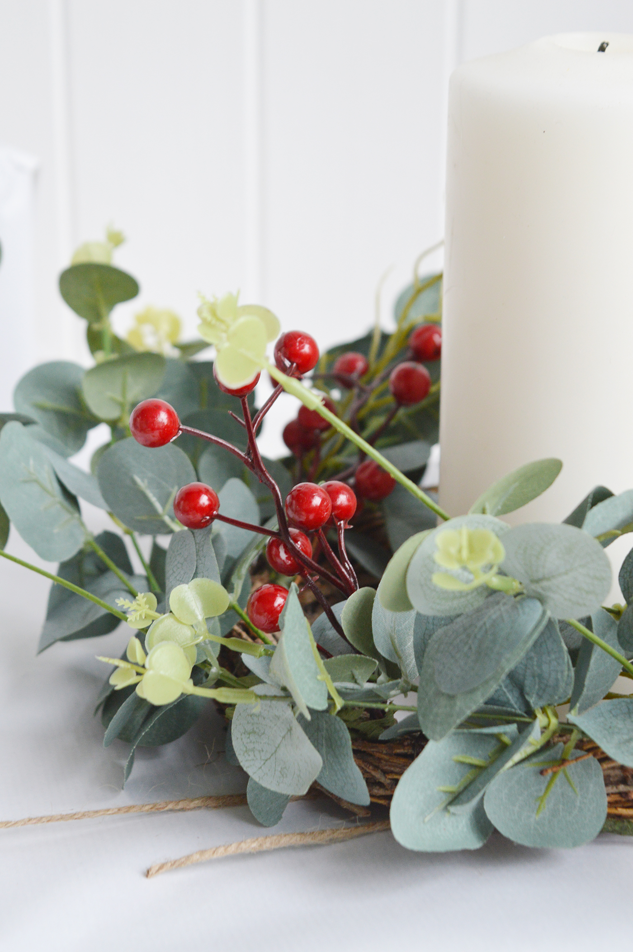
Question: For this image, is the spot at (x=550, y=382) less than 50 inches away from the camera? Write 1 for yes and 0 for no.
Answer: 1

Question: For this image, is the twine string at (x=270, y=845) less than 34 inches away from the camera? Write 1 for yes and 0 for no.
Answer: 1

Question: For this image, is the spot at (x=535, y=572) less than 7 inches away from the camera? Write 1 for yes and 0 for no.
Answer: 0

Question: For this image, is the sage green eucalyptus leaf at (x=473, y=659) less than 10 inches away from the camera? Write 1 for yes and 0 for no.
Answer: 0

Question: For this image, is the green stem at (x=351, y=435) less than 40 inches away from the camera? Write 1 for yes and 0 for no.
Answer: 1

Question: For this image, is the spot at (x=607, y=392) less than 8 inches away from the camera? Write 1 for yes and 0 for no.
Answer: 0

